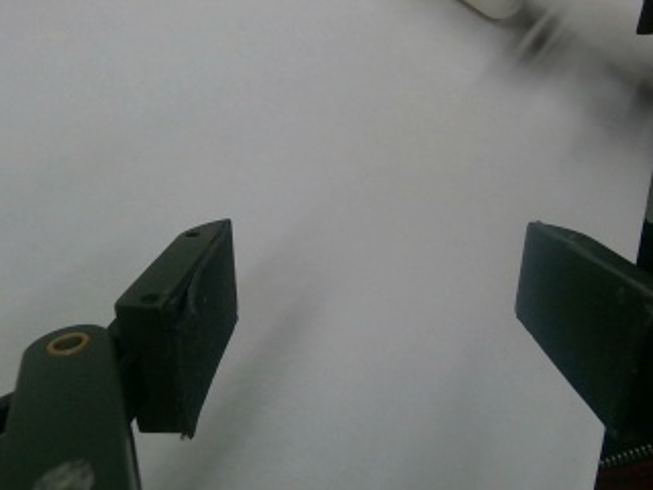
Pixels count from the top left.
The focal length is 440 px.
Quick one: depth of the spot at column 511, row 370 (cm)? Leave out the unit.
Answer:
18
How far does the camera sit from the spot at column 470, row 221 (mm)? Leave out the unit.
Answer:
217
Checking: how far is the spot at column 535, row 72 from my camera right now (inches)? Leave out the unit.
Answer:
12
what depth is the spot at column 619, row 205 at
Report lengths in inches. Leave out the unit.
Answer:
10
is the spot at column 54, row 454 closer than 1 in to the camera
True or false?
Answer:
False
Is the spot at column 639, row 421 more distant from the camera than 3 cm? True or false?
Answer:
True
